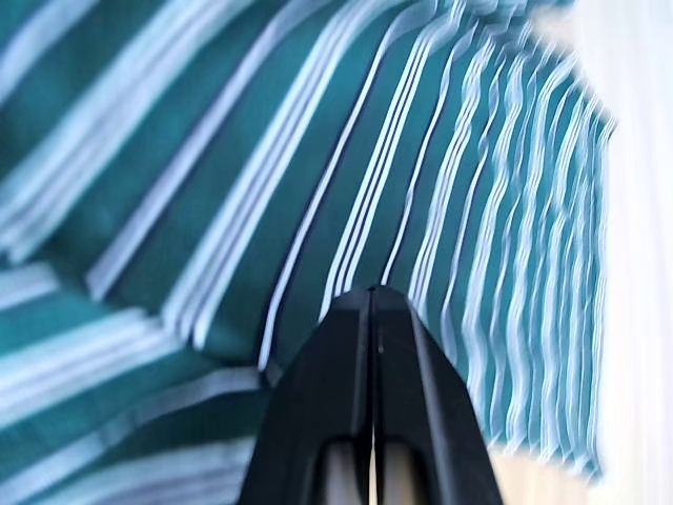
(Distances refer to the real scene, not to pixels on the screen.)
how far away is pixel column 111, row 270 from pixel column 440, row 357

122 millimetres

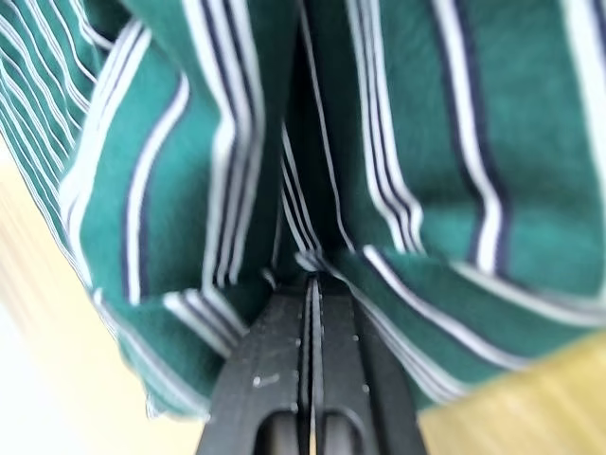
how far away is pixel column 294, row 262 from the striped cloth @ column 379, row 142

46 millimetres

